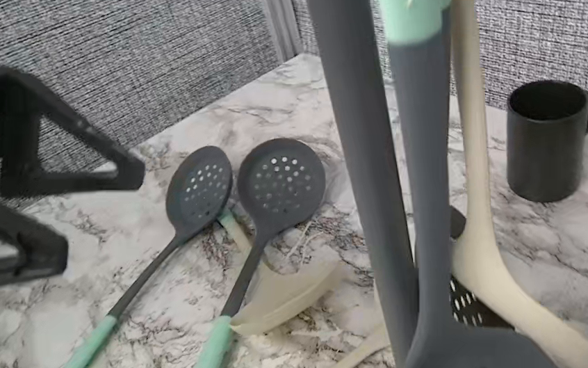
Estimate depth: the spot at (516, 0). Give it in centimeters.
Close to 56.3 cm.
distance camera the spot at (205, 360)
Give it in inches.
16.9 in, roughly.
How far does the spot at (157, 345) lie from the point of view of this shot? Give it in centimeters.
About 48.9 cm.
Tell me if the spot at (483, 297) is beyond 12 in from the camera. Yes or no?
No
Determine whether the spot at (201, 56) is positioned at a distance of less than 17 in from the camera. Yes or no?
No
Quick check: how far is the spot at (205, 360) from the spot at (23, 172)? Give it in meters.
Estimated: 0.215 m.
